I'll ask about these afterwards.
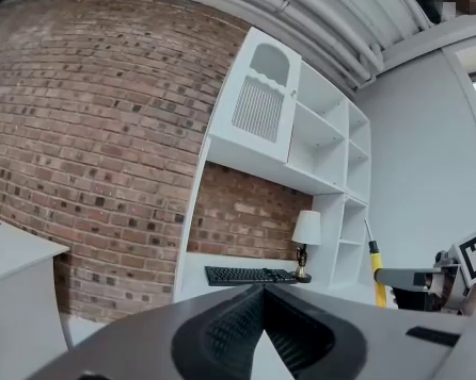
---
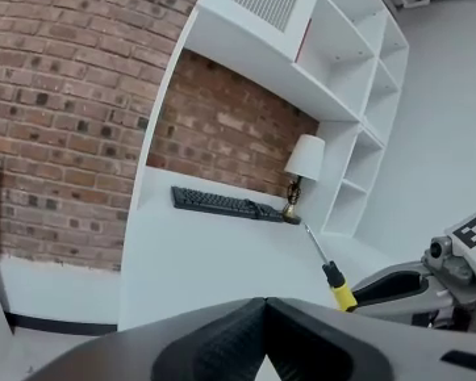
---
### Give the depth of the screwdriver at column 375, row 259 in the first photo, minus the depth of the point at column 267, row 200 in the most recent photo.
-0.715 meters

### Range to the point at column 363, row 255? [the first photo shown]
0.954 meters

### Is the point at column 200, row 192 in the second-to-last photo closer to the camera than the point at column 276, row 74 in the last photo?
Nope

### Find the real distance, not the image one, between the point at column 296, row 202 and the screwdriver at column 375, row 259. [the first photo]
0.804 meters

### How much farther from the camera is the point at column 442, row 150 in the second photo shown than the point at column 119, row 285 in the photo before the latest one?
0.164 meters

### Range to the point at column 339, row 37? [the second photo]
0.654 meters

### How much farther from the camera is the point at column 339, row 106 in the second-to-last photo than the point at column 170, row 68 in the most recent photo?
0.457 meters

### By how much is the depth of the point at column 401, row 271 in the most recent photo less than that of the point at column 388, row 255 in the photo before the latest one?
0.620 meters

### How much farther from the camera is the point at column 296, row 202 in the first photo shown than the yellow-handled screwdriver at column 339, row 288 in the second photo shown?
0.827 meters

